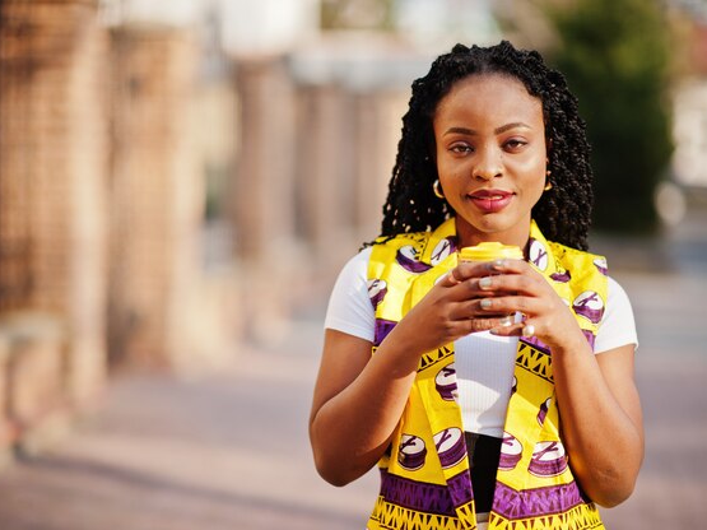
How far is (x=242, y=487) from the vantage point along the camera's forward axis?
25.1 ft

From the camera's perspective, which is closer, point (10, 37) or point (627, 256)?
point (10, 37)

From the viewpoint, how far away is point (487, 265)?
2014 mm

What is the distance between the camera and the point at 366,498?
7.40 metres

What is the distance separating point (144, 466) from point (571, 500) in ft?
20.2

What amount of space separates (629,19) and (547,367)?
24.8 m

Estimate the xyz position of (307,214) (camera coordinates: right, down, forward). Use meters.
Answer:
(-0.85, -0.93, 25.34)

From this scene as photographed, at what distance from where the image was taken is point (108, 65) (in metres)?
12.2

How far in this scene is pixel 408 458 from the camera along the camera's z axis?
2294mm

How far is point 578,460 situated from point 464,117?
0.61 m

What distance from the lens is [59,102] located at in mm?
9370

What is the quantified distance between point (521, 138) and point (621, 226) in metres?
24.8

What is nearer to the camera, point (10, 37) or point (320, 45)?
point (10, 37)

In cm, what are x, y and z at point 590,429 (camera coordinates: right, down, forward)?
(39, 27, 222)

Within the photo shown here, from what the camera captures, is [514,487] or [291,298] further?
[291,298]

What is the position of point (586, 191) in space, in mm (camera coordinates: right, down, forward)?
(442, -139, 2588)

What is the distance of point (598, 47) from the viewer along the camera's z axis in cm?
2632

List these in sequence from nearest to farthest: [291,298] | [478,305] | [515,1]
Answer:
1. [478,305]
2. [291,298]
3. [515,1]

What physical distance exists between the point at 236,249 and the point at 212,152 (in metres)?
16.6

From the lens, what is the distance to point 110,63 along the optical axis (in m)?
12.3

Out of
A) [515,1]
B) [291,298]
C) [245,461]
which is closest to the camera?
[245,461]

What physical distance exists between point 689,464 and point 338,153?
20381mm

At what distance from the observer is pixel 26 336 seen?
878cm
